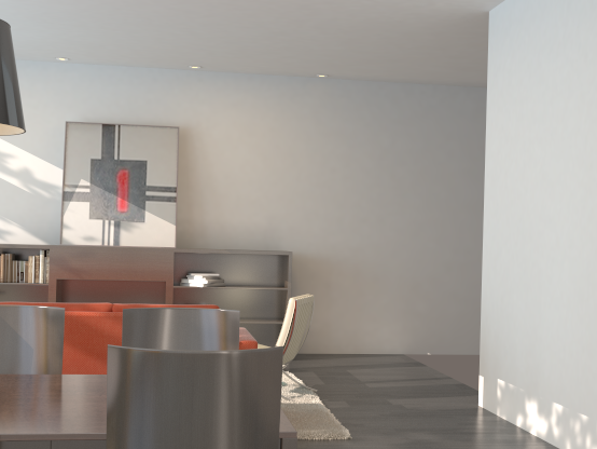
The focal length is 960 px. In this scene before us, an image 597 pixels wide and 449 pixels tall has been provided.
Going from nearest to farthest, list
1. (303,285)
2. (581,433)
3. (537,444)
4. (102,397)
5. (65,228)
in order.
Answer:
1. (102,397)
2. (581,433)
3. (537,444)
4. (65,228)
5. (303,285)

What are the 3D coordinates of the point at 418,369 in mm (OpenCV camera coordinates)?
(1227, 1480, 9686)

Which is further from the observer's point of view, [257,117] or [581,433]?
[257,117]

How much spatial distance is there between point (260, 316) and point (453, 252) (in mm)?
2394

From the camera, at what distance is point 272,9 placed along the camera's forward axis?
7.82 meters

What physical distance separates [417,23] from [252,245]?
12.1 ft

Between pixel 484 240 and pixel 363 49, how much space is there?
2642mm

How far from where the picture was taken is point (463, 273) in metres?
11.2

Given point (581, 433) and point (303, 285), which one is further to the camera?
point (303, 285)

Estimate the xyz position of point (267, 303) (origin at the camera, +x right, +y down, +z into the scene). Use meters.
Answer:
(-0.34, 0.89, 10.68)

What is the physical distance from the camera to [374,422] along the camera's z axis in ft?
22.1

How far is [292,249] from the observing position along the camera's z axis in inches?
429

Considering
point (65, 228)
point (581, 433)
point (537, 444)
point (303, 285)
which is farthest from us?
point (303, 285)

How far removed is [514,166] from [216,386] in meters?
4.86

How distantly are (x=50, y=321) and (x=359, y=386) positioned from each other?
4.87 m

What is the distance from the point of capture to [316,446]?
5896mm

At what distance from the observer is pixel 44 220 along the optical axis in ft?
34.5

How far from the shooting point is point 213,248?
10767mm

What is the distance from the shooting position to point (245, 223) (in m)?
10.8

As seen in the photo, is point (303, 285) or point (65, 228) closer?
point (65, 228)

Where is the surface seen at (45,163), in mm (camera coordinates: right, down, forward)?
(-2741, -659, 10544)

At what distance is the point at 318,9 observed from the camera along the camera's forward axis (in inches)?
305

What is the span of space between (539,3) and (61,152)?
19.3 ft
